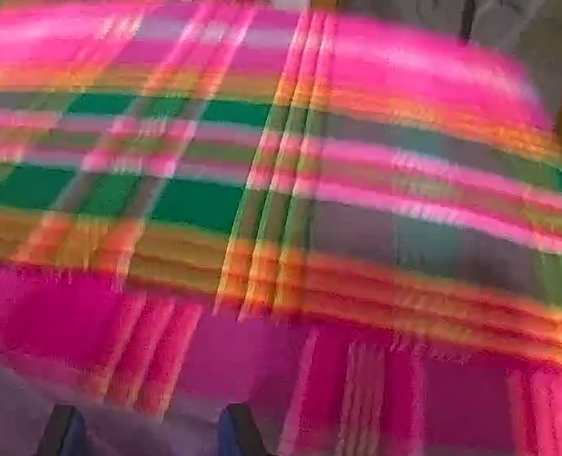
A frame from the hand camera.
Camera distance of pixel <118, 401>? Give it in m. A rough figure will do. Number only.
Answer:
0.14
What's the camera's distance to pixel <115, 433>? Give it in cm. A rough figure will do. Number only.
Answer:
11
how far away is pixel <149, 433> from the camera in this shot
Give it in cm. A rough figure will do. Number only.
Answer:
12
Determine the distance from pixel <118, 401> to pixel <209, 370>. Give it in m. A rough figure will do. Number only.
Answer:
0.03
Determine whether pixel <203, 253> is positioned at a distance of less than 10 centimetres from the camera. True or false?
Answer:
False.
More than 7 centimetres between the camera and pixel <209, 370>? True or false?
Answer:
True.
